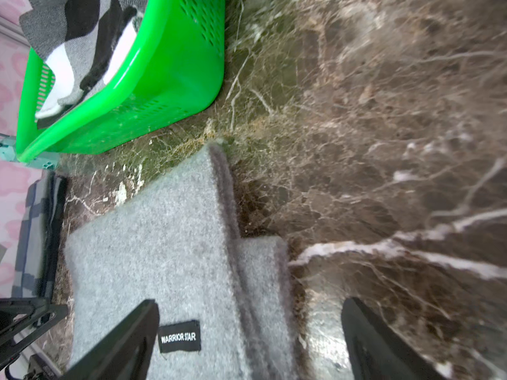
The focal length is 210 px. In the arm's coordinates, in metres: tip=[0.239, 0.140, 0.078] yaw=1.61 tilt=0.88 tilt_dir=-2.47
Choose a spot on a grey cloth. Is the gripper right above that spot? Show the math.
Grey cloth: pixel (157, 250)
Going straight down, the gripper lands at: (305, 285)
Gap right in the picture ≈ -0.119 m
Gap up in the picture ≈ 0.021 m
Picture right, in the arm's axes = (cos(yaw), sin(yaw)) = (cos(1.61), sin(1.61)) = (-0.039, 0.999)
Picture up, in the arm's axes = (-sin(yaw), cos(yaw)) = (-0.999, -0.039)
Move = gap right × picture right + gap up × picture up = -0.119 × (-0.039, 0.999) + 0.021 × (-0.999, -0.039) = (-0.016, -0.120) m
Target = tip + move = (0.239, 0.140) + (-0.016, -0.120) = (0.223, 0.020) m
Length of the move = √((-0.016)² + (-0.120)²) = 0.121 m
Lined up (within 0.02 m)? 0.121 ≥ 0.02, so no
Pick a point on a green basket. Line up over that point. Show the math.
Green basket: pixel (166, 83)
Going straight down, the gripper lands at: (305, 285)
Gap right in the picture ≈ -0.080 m
Gap up in the picture ≈ 0.142 m
Picture right, in the arm's axes = (cos(yaw), sin(yaw)) = (cos(1.61), sin(1.61)) = (-0.039, 0.999)
Picture up, in the arm's axes = (-sin(yaw), cos(yaw)) = (-0.999, -0.039)
Move = gap right × picture right + gap up × picture up = -0.080 × (-0.039, 0.999) + 0.142 × (-0.999, -0.039) = (-0.139, -0.085) m
Target = tip + move = (0.239, 0.140) + (-0.139, -0.085) = (0.100, 0.055) m
Length of the move = √((-0.139)² + (-0.085)²) = 0.163 m
Lined up before the move (within 0.02 m)? 0.163 ≥ 0.02, so no
